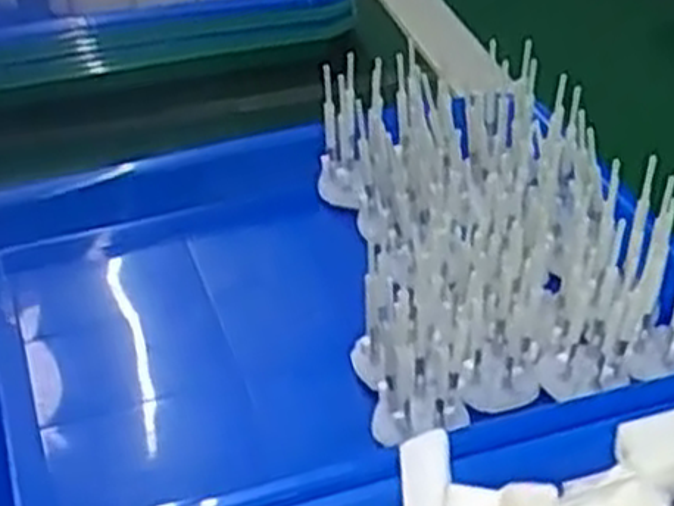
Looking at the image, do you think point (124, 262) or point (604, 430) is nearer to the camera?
point (604, 430)

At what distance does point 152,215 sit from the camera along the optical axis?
22.92 inches

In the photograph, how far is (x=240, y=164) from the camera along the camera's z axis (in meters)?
0.59

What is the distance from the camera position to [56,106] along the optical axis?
2.253 feet

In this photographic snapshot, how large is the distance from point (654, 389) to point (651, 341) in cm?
3.7

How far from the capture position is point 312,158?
0.60 meters

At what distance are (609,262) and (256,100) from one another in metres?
0.29

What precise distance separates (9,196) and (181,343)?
0.13 m

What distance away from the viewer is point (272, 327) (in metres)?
0.52

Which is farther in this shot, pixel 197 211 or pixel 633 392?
pixel 197 211

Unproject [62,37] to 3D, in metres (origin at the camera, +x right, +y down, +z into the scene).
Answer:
(-0.163, -0.128, 0.659)

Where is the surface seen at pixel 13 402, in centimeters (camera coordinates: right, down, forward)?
(-14.8, 6.8, 49.7)

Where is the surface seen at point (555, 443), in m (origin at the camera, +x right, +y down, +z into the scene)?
(0.083, 0.072, 0.413)

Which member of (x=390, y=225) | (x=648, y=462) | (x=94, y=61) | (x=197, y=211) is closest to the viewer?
(x=648, y=462)

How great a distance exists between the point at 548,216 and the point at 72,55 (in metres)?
0.32

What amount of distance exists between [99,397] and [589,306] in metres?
0.22

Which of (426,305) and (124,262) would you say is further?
(124,262)

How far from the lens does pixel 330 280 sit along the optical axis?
21.66 inches

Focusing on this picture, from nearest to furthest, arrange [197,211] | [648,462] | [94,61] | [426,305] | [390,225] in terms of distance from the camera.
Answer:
[648,462] < [426,305] < [390,225] < [197,211] < [94,61]

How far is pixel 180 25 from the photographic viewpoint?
678 mm

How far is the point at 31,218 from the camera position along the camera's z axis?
1.841 feet

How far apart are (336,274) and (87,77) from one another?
237 mm

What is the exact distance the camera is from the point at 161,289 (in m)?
0.55
